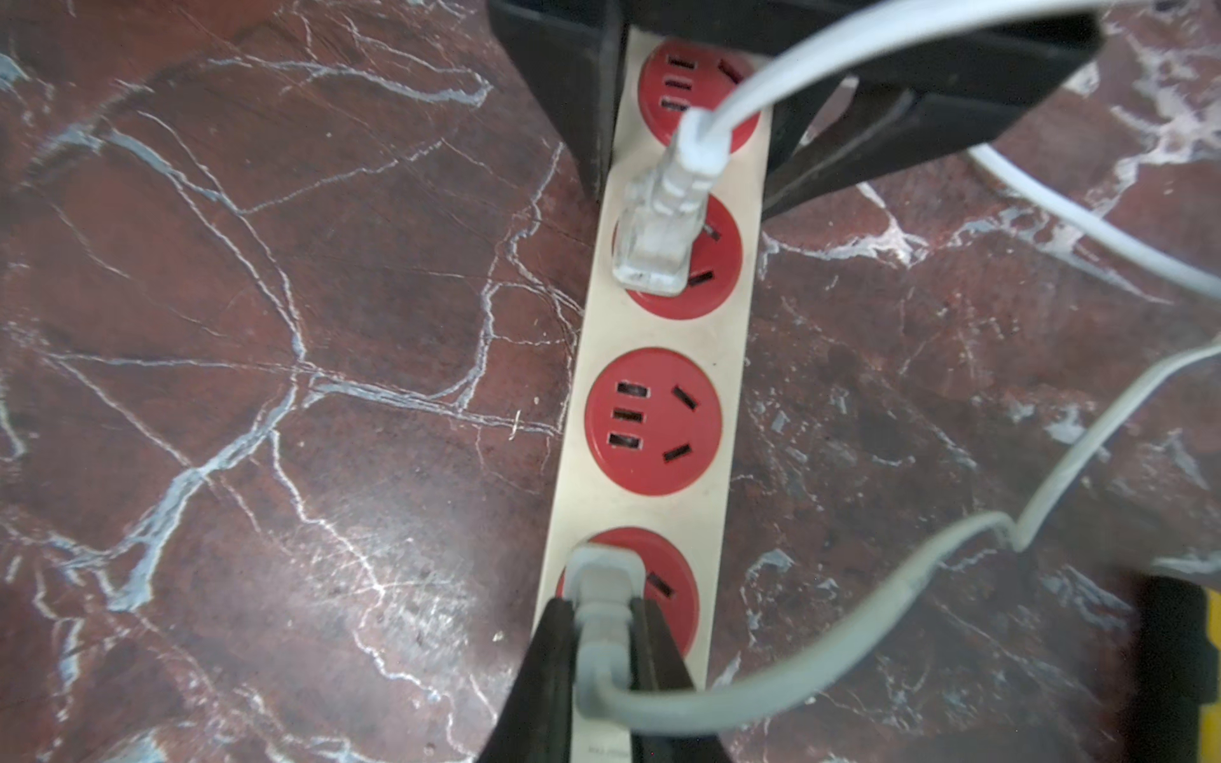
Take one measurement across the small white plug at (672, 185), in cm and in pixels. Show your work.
Physical size: about 4.3 cm
Edge pixels: (638, 290), (699, 108)
Size in pixels = sqrt((699 - 638)^2 + (290 - 108)^2) = 192 px
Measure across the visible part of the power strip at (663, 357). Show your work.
Physical size: about 4.4 cm
Edge pixels: (579, 346), (742, 368)
Size in pixels = sqrt((742 - 579)^2 + (368 - 346)^2) = 164 px
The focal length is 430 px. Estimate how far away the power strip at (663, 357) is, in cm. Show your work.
Distance = focal length * physical size / size in pixels = 430 * 4.4 / 164 = 11.5 cm
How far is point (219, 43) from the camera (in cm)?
14.5
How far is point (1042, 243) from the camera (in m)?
0.165
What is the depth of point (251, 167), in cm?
14.1
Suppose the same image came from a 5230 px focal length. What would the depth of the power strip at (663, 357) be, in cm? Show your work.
Distance = focal length * physical size / size in pixels = 5230 * 4.4 / 164 = 140.3 cm
